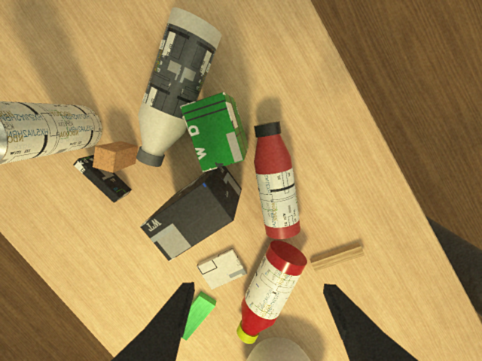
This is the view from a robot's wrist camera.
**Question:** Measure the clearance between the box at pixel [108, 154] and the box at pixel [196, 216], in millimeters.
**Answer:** 65 mm

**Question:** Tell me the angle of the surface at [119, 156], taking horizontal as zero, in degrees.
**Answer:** 90 deg

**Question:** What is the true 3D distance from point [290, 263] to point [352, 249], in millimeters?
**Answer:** 94 mm

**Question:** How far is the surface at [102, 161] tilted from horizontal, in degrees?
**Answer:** 0 deg

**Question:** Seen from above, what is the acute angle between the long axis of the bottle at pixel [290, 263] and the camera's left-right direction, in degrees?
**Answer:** 68 deg

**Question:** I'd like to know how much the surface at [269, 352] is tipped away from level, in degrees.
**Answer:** 79 deg

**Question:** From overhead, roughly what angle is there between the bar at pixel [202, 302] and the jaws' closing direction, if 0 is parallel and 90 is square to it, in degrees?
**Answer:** 55 deg

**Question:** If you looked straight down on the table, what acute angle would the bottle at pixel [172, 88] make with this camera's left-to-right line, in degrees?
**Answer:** 66 deg

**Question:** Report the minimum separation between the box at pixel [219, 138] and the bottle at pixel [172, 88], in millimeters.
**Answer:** 5 mm

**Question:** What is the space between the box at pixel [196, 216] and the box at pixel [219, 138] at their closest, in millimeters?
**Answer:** 7 mm

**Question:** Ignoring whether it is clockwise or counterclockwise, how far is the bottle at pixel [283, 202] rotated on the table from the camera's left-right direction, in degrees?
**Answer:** 80 deg

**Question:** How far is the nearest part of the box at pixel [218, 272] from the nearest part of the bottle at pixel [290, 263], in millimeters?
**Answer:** 11 mm

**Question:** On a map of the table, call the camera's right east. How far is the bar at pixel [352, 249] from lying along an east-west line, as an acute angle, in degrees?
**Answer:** 24 deg

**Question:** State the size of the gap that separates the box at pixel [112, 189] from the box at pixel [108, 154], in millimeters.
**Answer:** 19 mm

